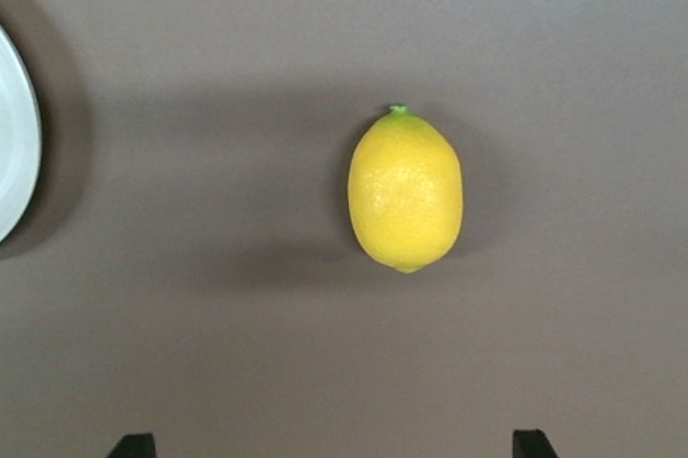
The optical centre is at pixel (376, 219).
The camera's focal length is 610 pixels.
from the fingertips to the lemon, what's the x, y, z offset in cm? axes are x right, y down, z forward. (2.6, -8.1, 14.5)
